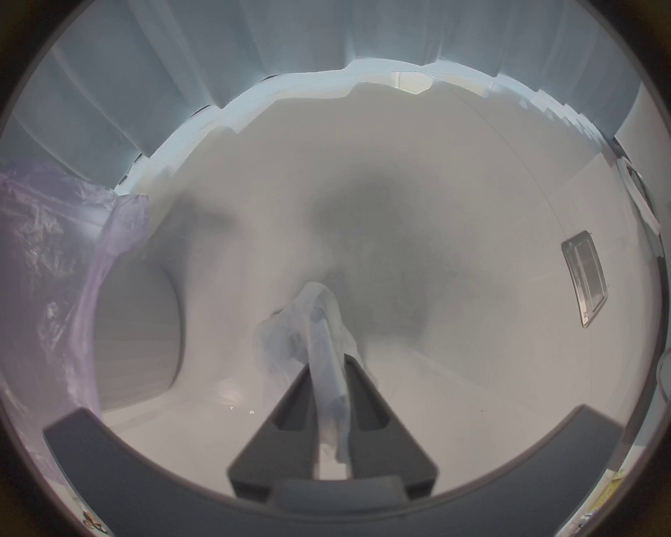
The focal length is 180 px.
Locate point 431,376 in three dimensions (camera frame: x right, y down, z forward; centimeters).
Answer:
(7.7, 8.6, 12.1)

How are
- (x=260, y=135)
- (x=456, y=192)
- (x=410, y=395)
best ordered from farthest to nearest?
(x=260, y=135) → (x=456, y=192) → (x=410, y=395)

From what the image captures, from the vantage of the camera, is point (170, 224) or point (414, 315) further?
point (170, 224)

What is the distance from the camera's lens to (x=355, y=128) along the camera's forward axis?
208 mm

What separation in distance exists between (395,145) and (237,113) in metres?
0.31

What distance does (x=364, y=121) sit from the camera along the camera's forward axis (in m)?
0.21

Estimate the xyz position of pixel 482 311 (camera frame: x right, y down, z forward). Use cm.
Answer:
(12.8, 3.7, 12.9)

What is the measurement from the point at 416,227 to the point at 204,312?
22.9 cm

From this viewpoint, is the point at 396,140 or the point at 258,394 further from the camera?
the point at 396,140

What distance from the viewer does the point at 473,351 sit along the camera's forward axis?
0.12 meters

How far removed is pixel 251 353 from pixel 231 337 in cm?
2.7

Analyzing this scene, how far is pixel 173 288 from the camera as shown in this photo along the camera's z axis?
0.18 m

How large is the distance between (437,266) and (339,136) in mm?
200

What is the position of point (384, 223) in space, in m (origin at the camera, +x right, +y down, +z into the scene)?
(0.045, -0.041, 0.162)

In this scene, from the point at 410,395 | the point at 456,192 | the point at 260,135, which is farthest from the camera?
the point at 260,135

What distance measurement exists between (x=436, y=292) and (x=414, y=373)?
6.9 centimetres

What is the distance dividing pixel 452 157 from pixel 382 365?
244 mm

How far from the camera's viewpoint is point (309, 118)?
22.8cm

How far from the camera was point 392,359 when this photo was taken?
5.08 inches

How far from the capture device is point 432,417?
4.34 inches

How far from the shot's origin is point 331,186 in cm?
18.0

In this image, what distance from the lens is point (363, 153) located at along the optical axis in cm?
19.2

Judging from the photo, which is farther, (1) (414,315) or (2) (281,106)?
(2) (281,106)
